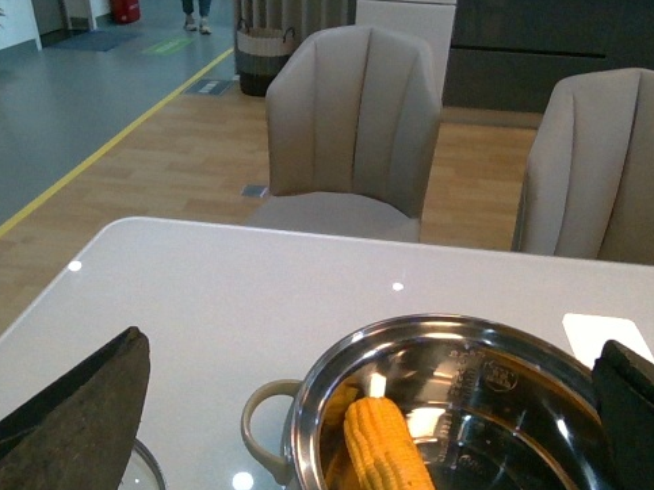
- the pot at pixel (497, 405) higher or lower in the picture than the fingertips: lower
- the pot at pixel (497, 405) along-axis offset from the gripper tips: 22.8 cm
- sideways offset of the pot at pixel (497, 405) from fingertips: 13.3 cm right
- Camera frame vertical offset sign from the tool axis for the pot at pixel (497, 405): down
